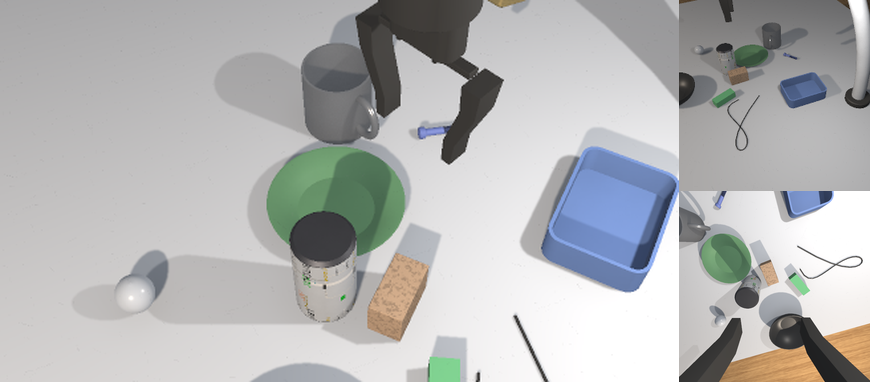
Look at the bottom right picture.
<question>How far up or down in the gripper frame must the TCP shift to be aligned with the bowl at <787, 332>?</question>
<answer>Looking through the wrist camera, the vertical separation between the gripper's forward line and the bowl at <787, 332> is 29.5 cm down.</answer>
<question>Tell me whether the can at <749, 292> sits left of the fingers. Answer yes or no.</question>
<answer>Yes.</answer>
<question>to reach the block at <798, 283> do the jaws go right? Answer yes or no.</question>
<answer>Yes.</answer>
